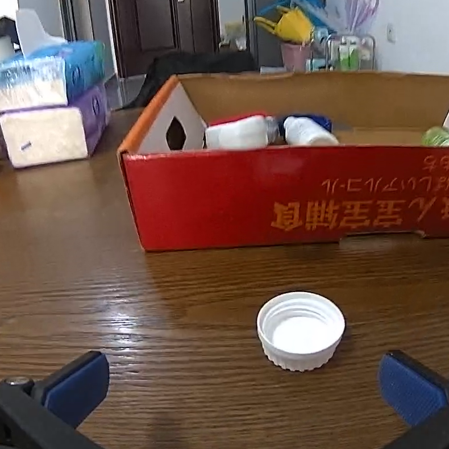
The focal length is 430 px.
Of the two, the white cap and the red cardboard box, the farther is the red cardboard box.
